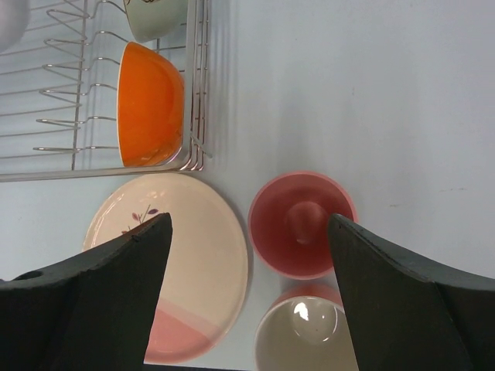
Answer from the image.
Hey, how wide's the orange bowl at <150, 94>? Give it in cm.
5.4 centimeters
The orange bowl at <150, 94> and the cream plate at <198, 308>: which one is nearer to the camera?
the orange bowl
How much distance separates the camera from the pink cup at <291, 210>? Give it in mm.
317 millimeters
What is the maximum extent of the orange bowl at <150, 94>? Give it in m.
0.094 meters
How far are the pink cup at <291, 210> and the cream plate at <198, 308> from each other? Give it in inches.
5.8 inches
